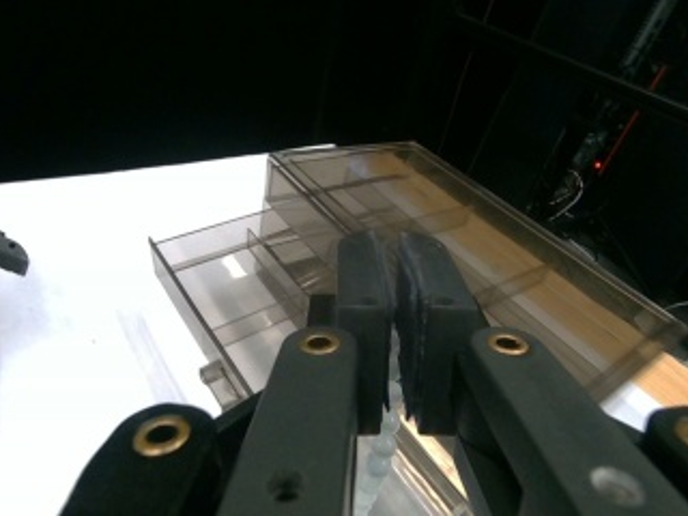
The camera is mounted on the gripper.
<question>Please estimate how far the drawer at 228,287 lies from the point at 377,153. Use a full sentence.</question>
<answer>The direct distance between the drawer at 228,287 and the point at 377,153 works out to 15.1 cm.</answer>
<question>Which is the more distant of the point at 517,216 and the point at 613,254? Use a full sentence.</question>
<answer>Between the point at 517,216 and the point at 613,254, the object deeper in the scene is the point at 613,254.</answer>
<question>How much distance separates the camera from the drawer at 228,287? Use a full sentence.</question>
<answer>Seen from the camera, the drawer at 228,287 lies at a depth of 35.1 cm.</answer>
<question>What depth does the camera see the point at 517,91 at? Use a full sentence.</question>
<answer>The estimated depth of the point at 517,91 from the camera is 128.1 cm.</answer>
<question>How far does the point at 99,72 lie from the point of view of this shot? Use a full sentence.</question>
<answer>The point at 99,72 lies at roughly 98.1 cm from the camera.</answer>
